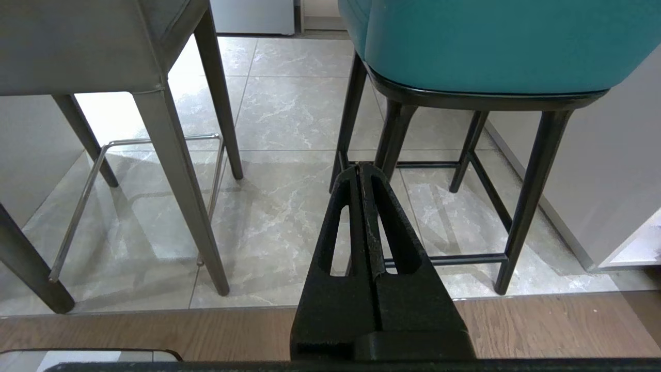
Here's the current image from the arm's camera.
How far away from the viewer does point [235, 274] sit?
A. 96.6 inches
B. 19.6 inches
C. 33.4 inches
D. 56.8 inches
C
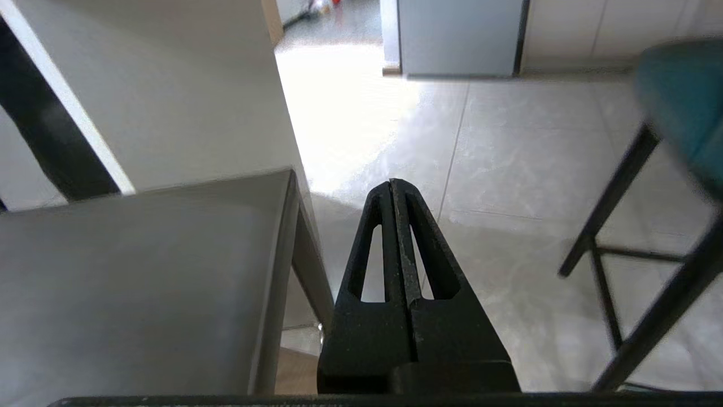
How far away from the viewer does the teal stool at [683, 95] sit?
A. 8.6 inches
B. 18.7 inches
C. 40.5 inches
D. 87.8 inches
B
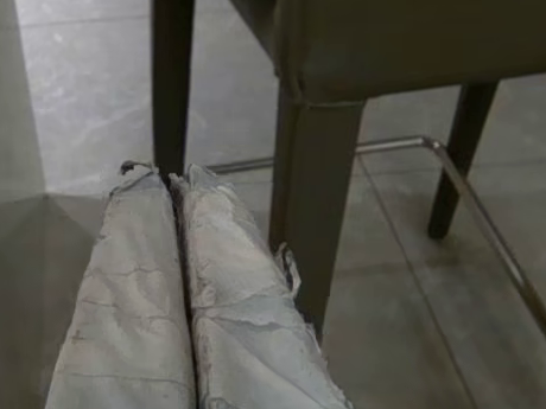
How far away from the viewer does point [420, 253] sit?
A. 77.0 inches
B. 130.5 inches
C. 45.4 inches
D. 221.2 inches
C
